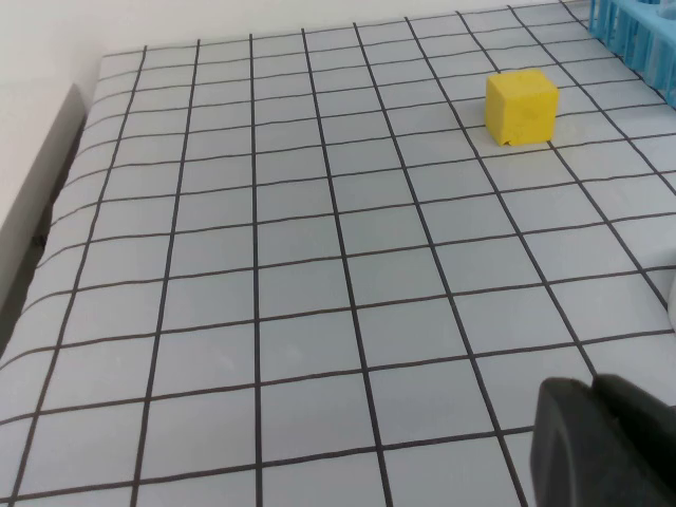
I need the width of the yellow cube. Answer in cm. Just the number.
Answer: 4.5
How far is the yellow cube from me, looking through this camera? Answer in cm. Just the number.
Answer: 41.0
